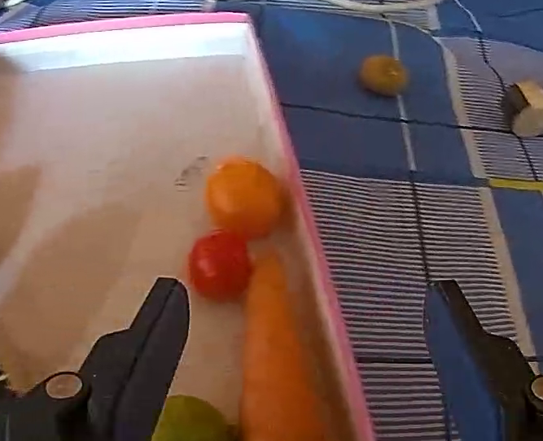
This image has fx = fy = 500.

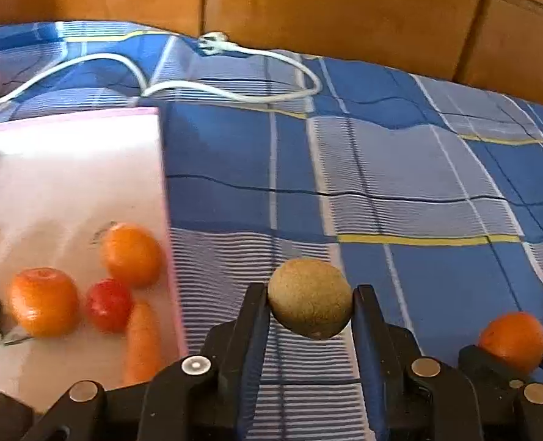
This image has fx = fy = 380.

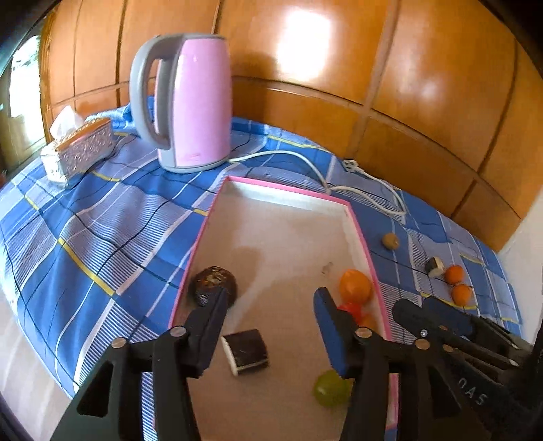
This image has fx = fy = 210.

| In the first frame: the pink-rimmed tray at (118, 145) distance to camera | 257 mm |
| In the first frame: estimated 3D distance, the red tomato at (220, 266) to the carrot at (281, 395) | 55 mm |
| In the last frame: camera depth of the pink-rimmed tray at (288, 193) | 294 mm |
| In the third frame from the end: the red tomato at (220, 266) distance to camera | 187 mm |
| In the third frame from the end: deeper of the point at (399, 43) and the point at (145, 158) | the point at (399, 43) |
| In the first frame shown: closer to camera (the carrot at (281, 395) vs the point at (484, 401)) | the point at (484, 401) |
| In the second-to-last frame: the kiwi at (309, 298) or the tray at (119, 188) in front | the kiwi |
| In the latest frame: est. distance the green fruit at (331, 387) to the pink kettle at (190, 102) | 372 mm |
